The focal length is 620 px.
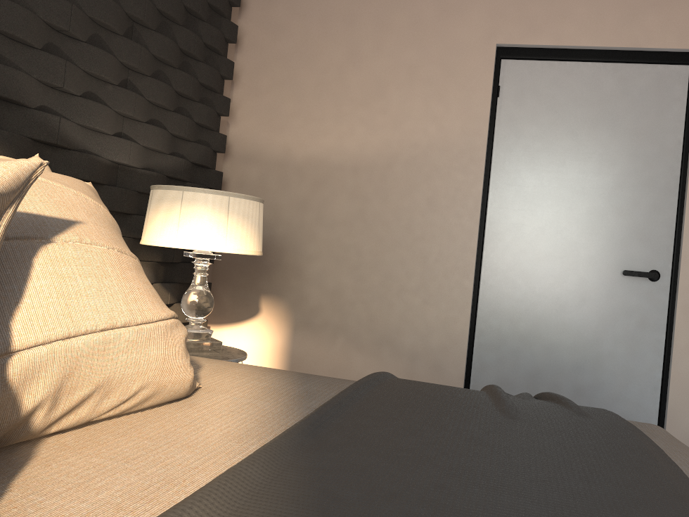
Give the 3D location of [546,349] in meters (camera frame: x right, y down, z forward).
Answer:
(1.04, 0.47, 3.09)

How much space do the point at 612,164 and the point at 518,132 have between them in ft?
1.65

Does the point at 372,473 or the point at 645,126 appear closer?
the point at 372,473

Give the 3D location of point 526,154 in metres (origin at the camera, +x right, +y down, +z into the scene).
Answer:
(0.95, -0.54, 3.15)

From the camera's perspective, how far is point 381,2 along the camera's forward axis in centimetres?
335

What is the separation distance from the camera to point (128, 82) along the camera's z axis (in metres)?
2.67

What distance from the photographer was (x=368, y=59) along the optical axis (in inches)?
132

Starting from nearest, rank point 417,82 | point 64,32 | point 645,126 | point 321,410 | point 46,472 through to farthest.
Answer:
point 46,472
point 321,410
point 64,32
point 645,126
point 417,82

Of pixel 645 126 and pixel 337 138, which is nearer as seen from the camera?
pixel 645 126

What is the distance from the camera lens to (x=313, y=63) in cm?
345

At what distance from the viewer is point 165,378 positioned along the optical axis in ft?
3.46

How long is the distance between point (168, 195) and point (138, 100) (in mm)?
575

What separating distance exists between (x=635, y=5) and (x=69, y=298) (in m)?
3.06

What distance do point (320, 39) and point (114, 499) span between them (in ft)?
10.2

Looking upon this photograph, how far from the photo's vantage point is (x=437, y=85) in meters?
3.24

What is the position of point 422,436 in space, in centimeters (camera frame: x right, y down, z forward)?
(12, 28, 97)

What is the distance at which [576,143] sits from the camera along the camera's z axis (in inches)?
121

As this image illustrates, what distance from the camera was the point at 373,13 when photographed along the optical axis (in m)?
3.36

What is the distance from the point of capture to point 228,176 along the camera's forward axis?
359cm

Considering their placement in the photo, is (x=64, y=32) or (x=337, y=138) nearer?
(x=64, y=32)

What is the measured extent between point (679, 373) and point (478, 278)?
1.08 metres

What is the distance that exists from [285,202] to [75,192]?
2.40 meters

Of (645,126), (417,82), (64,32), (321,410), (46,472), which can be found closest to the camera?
(46,472)
